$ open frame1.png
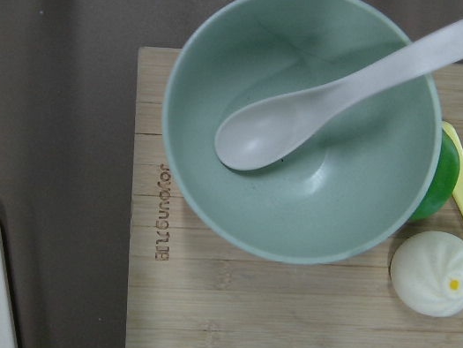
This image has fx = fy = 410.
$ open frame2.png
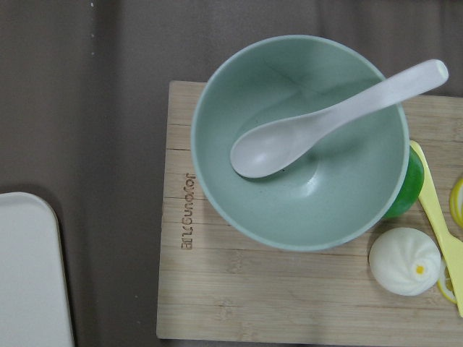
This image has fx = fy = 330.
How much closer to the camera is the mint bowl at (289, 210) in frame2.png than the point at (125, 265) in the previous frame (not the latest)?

6.1cm

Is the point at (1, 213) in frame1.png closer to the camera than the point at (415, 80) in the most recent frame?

no

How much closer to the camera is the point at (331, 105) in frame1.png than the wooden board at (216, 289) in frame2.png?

9.5cm

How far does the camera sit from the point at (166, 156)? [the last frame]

31.2cm

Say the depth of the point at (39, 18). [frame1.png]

30.5cm

